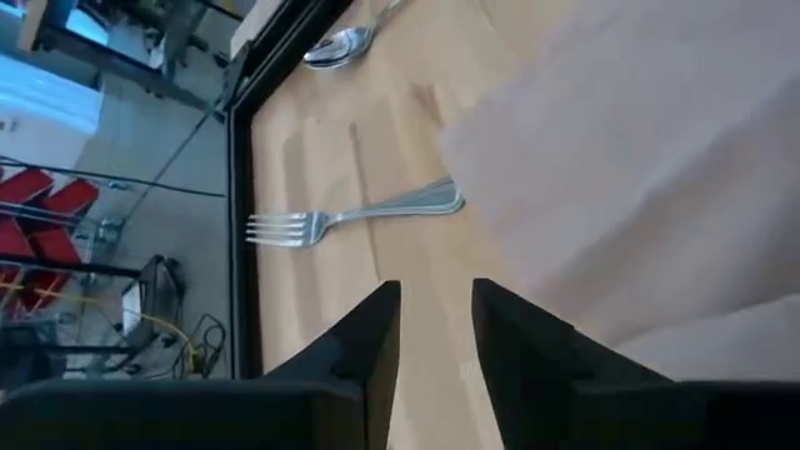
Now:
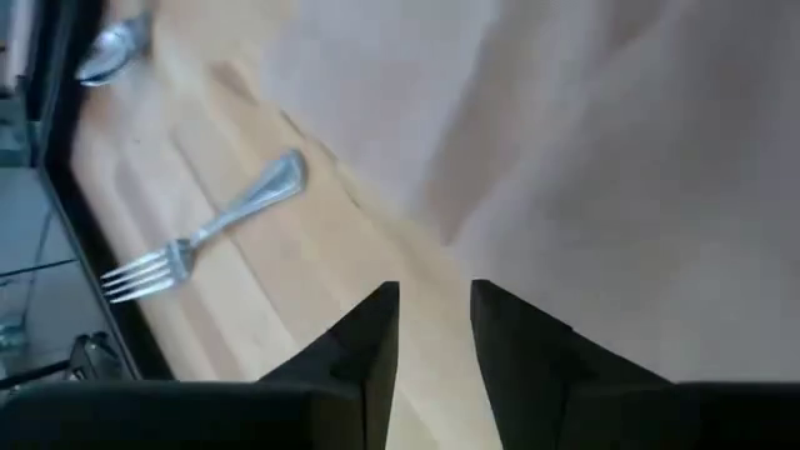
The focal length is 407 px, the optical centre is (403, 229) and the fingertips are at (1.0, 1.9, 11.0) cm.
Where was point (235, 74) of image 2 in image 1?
[432, 97]
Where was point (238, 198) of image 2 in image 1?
[390, 198]
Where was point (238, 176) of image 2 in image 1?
[398, 181]
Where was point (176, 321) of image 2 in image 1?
[285, 277]
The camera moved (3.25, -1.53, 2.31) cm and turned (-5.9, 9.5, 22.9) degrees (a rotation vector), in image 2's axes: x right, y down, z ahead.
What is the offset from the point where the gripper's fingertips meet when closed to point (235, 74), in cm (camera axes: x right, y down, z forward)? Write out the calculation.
Same point in image 1: (432, 97)
Lens distortion: small
Corrected for the turn = (432, 97) rotated by (5.9, -9.5, -22.9) degrees = (301, 61)
Parallax in x = 301 - 235 = 66 px
Pixels from centre = 301 - 403 = -102 px
Depth = (focal length * move right - pixels from centre * move ahead) / parallax = (407 * 3.25 - (-102) * 2.31) / 66 = (1322.75 - (-235.62)) / 66 = 1558.37 / 66 = 23.6 cm
Right of the camera = (x - centre x) * depth / focal length = (235 - 403) * 23.6 / 407 = -9.7 cm
Down from the camera = (y - centre y) * depth / focal length = (74 - 229) * 23.6 / 407 = -9.0 cm
Offset = (right, down, depth) - fingertips = (-9.7, -9.0, 23.6) - (1.0, 1.9, 11.0) = (-10.7, -10.9, 12.6) cm
Between the fingers? no
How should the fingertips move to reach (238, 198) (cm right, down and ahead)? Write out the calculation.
Same point in image 1: (390, 198)
Lens distortion: small
Corrected for the turn = (390, 198) rotated by (5.9, -9.5, -22.9) degrees = (303, 177)
Parallax in x = 303 - 238 = 65 px
Pixels from centre = 303 - 403 = -100 px
Depth = (focal length * move right - pixels from centre * move ahead) / parallax = (407 * 3.25 - (-100) * 2.31) / 65 = (1322.75 - (-231)) / 65 = 1553.75 / 65 = 23.9 cm
Right of the camera = (x - centre x) * depth / focal length = (238 - 403) * 23.9 / 407 = -9.7 cm
Down from the camera = (y - centre y) * depth / focal length = (198 - 229) * 23.9 / 407 = -1.8 cm
Offset = (right, down, depth) - fingertips = (-9.7, -1.8, 23.9) - (1.0, 1.9, 11.0) = (-10.7, -3.7, 12.9) cm
Between the fingers? no
